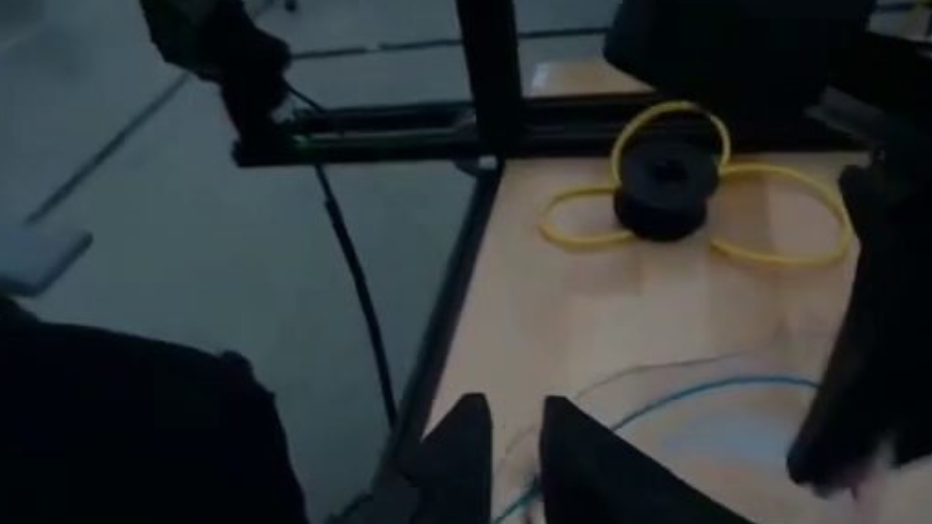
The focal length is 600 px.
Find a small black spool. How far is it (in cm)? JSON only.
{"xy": [669, 169], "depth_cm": 41.9}
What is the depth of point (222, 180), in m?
2.06
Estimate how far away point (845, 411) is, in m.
0.14
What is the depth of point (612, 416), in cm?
33.5
